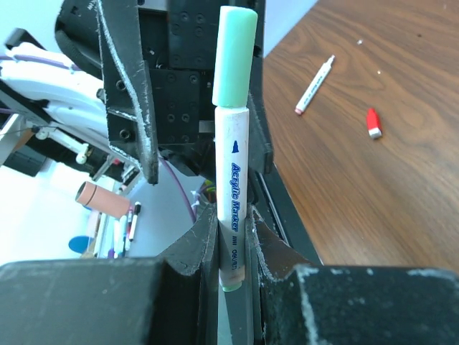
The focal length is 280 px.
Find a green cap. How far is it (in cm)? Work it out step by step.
Position in the image: (238, 21)
Opposite edges: (215, 55), (252, 59)
Span in the image = √((252 − 215)² + (59 − 55)²) = 37 px
True span ≈ 1.2 cm
Distance = focal length × true span / span in the image = 280 × 1.2 / 37 = 9.1 cm
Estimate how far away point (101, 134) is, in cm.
68.7
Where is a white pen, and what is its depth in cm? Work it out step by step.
Position in the image: (320, 75)
Opposite edges: (297, 113), (333, 55)
Span in the image = √((333 − 297)² + (113 − 55)²) = 68 px
True span ≈ 11.4 cm
Distance = focal length × true span / span in the image = 280 × 11.4 / 68 = 46.9 cm
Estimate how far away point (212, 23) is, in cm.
18.1
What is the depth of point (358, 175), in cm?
33.3
